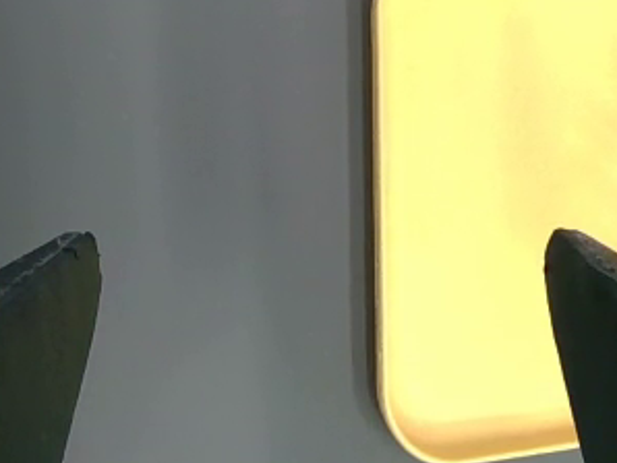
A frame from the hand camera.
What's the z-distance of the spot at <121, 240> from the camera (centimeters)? About 30.4 centimeters from the camera.
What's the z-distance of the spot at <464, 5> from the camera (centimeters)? About 34.3 centimeters from the camera.
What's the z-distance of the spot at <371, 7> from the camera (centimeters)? About 32.0 centimeters from the camera.
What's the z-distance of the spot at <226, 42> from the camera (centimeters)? About 31.2 centimeters from the camera.
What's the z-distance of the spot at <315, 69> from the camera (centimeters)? About 32.5 centimeters from the camera.
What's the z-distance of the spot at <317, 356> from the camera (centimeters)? About 33.2 centimeters from the camera.
